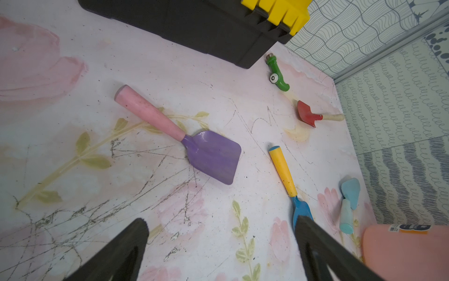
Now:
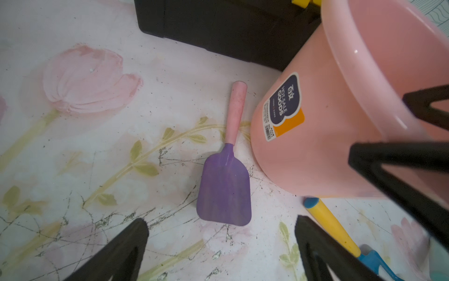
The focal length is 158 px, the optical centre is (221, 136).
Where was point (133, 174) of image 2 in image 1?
[81, 168]
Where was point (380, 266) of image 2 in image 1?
hidden
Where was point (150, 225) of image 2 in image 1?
[104, 218]
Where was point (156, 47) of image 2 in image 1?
[102, 29]
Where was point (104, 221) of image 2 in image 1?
[46, 220]
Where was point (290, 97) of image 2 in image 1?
moved
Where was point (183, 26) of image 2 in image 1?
[133, 9]
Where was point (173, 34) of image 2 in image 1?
[122, 16]
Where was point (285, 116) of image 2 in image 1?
moved
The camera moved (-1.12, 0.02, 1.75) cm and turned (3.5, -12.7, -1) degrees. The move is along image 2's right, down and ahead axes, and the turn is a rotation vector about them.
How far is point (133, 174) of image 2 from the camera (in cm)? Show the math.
In image 1: (81, 168)
Lens distortion: small
Corrected for the turn = (81, 168) rotated by (-3.5, 12.7, 1) degrees = (132, 171)
Parallax in y = 171 - 174 = -3 px, too small to triangulate
Depth by eye ≈ 19.5 cm
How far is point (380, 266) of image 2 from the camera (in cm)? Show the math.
In image 1: hidden, so can't triangulate
Depth by eye ≈ 26.3 cm
